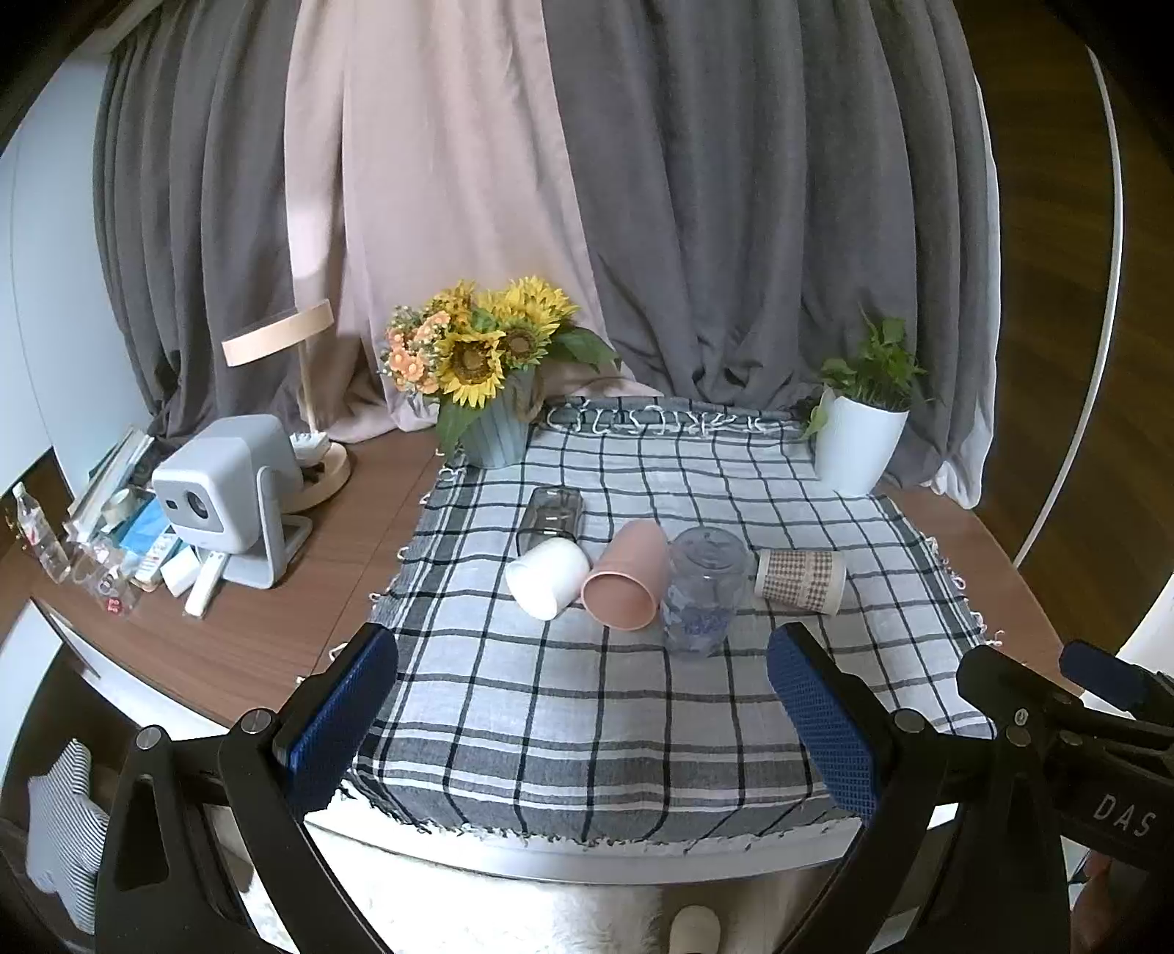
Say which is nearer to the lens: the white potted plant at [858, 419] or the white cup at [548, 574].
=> white cup
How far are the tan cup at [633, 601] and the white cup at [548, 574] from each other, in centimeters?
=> 8.9
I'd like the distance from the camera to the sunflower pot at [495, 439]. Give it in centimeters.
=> 63.1
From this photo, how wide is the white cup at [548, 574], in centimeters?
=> 8.3
